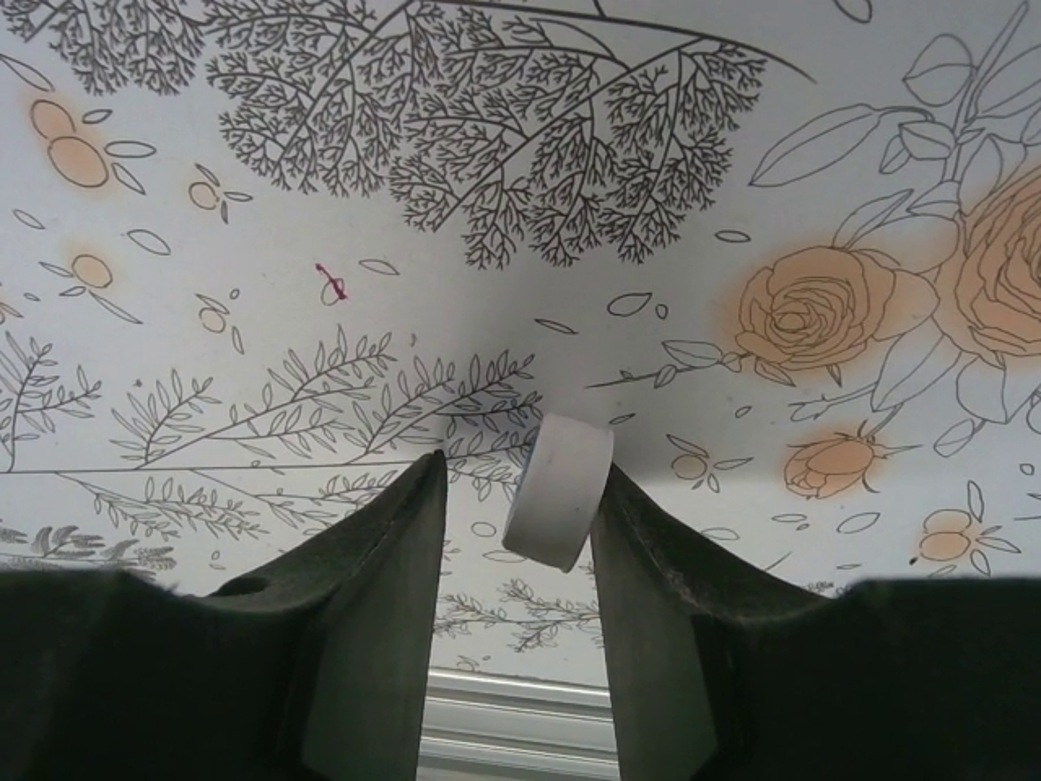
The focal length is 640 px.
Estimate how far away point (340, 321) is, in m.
0.134
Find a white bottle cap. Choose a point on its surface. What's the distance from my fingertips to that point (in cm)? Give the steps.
Where the fingertips would meet: at (516, 470), depth ≈ 14.9 cm
White bottle cap: at (557, 490), depth ≈ 12.8 cm
Forward = object depth − fingertip depth = 12.8 − 14.9 = -2.1 cm
Right of the fingertips ≈ 0.8 cm
Down from the fingertips ≈ 0.1 cm
Total distance = √(forward² + right² + down²) = √((-2.1)² + 0.8² + 0.1²) = 2.2 cm
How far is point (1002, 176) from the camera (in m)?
0.101
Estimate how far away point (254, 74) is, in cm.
10.7
